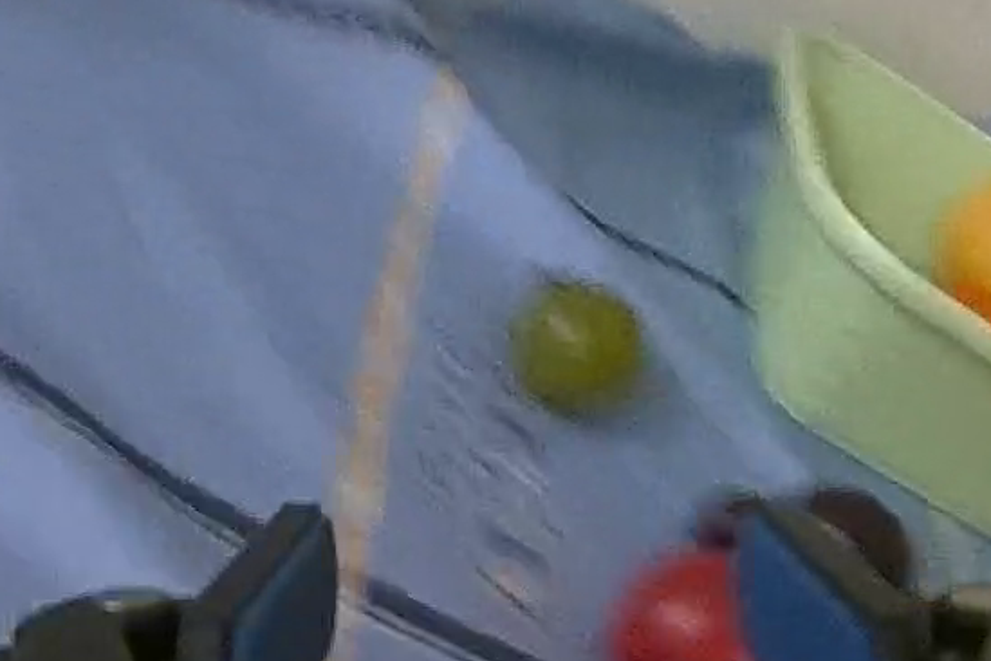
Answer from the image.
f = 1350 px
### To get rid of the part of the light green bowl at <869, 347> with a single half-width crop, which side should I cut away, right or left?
right

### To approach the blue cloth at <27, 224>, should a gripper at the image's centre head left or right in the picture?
left

